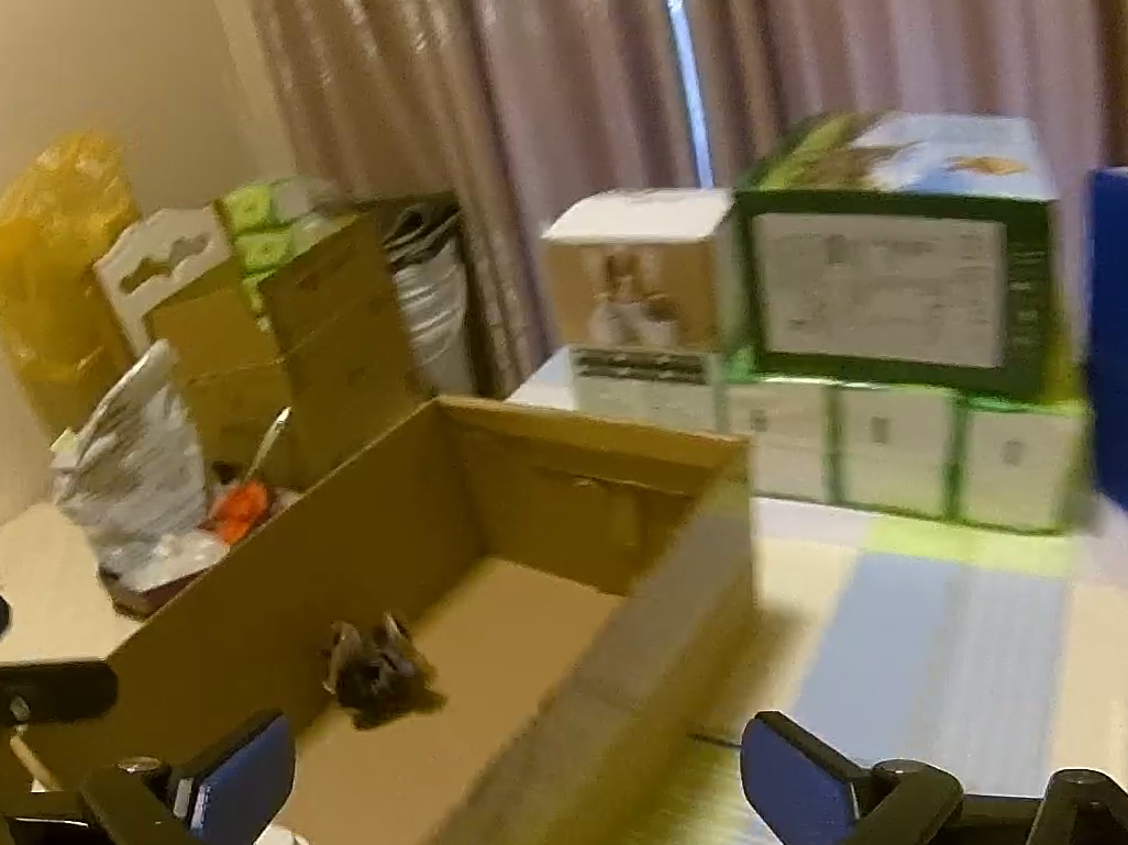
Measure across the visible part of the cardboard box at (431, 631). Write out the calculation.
Actual size ≈ 24.9 cm
Edge pixels: (260, 529), (663, 770)
Size in pixels = √((663 - 260)² + (770 - 529)²) = 470 px
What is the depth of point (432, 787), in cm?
43.1
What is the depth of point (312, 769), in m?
0.458
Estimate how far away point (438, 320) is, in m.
1.647
